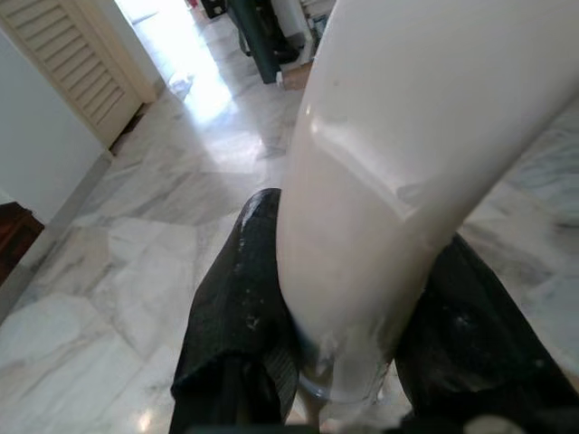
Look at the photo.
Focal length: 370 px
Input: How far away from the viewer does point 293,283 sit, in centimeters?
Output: ~6.1 cm.
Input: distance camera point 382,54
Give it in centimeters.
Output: ~6.1 cm.
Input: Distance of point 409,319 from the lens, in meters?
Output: ~0.066 m.
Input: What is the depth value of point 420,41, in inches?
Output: ~2.3 in.
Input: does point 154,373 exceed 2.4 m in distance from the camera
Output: No.
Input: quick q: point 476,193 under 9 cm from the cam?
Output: Yes.
